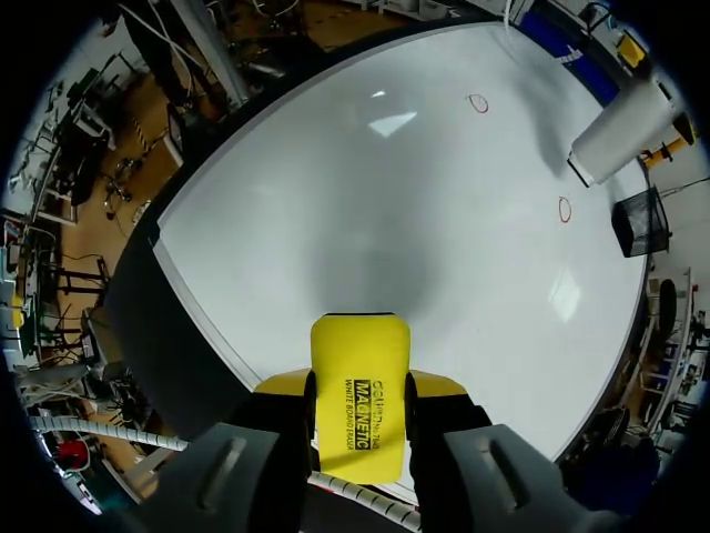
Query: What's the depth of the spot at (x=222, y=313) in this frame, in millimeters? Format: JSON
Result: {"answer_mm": 178}
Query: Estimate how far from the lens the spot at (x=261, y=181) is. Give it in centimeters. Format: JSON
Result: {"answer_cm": 18.9}
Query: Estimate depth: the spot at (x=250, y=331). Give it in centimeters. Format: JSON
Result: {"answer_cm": 17.7}
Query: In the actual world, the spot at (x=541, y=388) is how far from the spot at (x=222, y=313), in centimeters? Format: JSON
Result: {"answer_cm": 32.7}
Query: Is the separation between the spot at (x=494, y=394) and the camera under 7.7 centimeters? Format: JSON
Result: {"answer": false}
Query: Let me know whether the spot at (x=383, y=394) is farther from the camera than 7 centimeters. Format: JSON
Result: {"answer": true}
